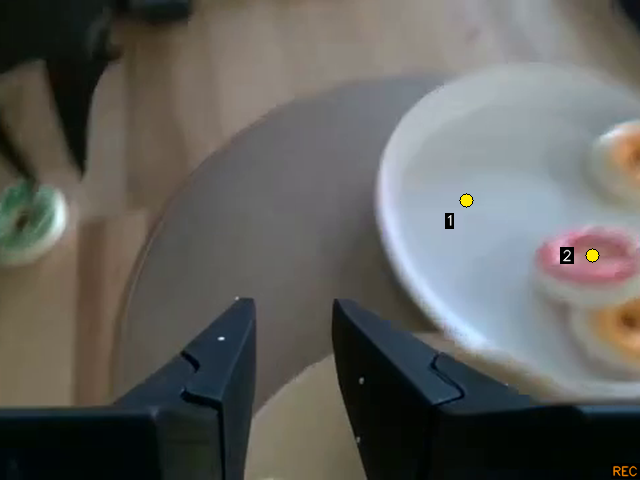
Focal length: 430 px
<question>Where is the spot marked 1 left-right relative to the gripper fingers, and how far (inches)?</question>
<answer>right 4.4</answer>
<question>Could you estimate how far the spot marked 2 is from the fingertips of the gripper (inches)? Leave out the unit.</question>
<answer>7.1</answer>
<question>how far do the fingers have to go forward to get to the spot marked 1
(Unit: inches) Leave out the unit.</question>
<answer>6.0</answer>
